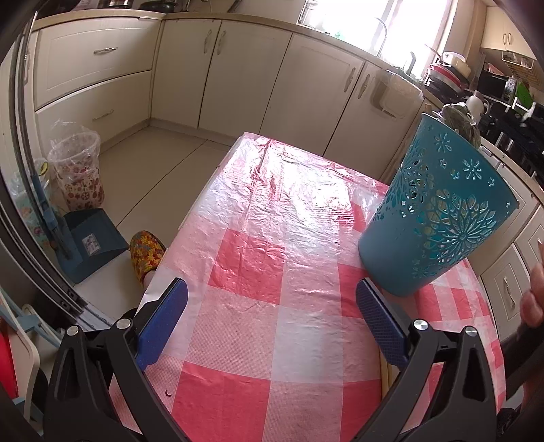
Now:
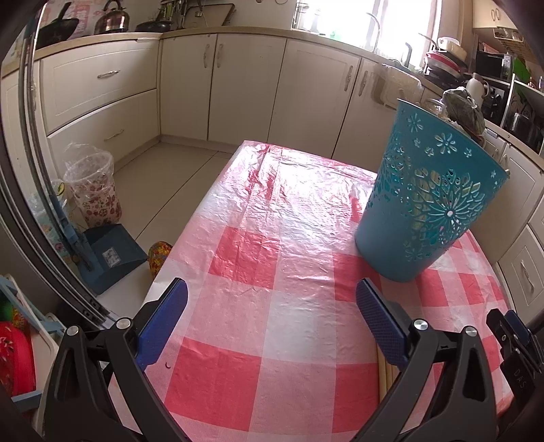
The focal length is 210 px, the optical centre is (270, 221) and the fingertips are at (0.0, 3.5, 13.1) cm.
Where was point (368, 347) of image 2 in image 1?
[372, 363]
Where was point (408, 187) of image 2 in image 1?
[427, 206]
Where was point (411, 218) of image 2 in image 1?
[425, 237]
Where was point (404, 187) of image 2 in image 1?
[423, 206]
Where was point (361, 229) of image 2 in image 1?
[367, 241]
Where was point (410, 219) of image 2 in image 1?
[423, 238]
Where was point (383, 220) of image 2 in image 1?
[394, 236]
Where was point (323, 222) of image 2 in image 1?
[328, 229]
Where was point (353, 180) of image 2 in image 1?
[354, 185]
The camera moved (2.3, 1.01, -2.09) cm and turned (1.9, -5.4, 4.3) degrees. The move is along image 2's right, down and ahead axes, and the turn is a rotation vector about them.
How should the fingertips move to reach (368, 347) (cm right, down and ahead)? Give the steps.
Match in image 1: (372, 363)
Lens distortion: too large to triangulate
Depth ≈ 13.3 cm
Right of the camera ≈ 7.9 cm
Down from the camera ≈ 10.2 cm
Offset = (right, down, depth) - fingertips = (7.9, 10.2, 13.3) - (0.0, 3.5, 13.1) = (7.9, 6.7, 0.2) cm
Would the fingertips close on that exact spot? no
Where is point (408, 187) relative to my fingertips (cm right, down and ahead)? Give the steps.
Match in image 1: (427, 206)
Lens distortion: too large to triangulate
Depth ≈ 14.1 cm
Right of the camera ≈ 11.1 cm
Down from the camera ≈ -2.7 cm
Offset = (right, down, depth) - fingertips = (11.1, -2.7, 14.1) - (0.0, 3.5, 13.1) = (11.1, -6.2, 1.0) cm
Would the fingertips close on that exact spot? no
